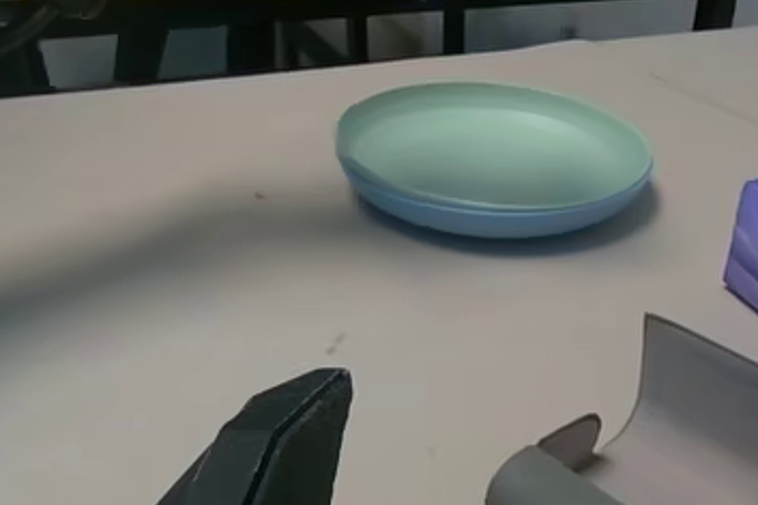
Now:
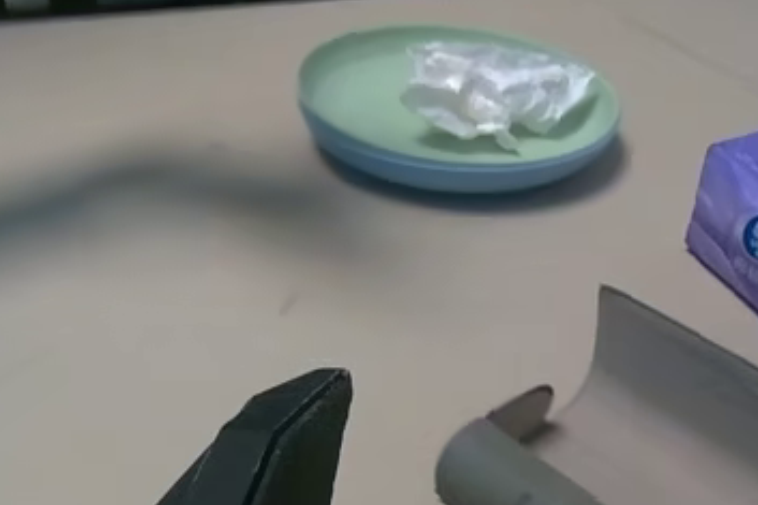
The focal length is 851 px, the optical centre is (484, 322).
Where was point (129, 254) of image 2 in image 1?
[178, 299]
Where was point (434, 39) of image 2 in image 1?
[465, 94]
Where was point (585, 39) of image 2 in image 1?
[612, 94]
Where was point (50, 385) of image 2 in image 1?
[103, 422]
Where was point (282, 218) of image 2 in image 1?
[324, 263]
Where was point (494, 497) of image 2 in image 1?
out of view
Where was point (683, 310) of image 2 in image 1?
[725, 344]
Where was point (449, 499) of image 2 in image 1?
out of view
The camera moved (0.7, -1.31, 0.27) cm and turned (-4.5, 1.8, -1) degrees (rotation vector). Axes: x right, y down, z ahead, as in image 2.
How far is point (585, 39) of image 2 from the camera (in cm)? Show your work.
Same point in image 1: (612, 94)
Lens distortion: small
Without the rotation = (612, 94) rotated by (4.5, -1.8, 1) degrees = (592, 24)
Parallax in y = 24 - 39 = -15 px
Pixels from centre = 24 - 322 = -298 px
Depth = (focal length * move down - pixels from centre * move ahead) / parallax = (851 * (-1.31) - (-298) * 0.27) / (-15) = (-1114.81 - (-80.46)) / (-15) = -1034.35 / (-15) = 69.0 cm
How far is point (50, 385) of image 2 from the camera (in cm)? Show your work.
Same point in image 1: (103, 422)
Lens distortion: small
Without the rotation = (103, 422) rotated by (4.5, -1.8, 1) degrees = (72, 349)
Parallax in y = 349 - 385 = -36 px
Pixels from centre = 349 - 322 = 27 px
Depth = (focal length * move down - pixels from centre * move ahead) / parallax = (851 * (-1.31) - 27 * 0.27) / (-36) = (-1114.81 - 7.29) / (-36) = -1122.1 / (-36) = 31.2 cm
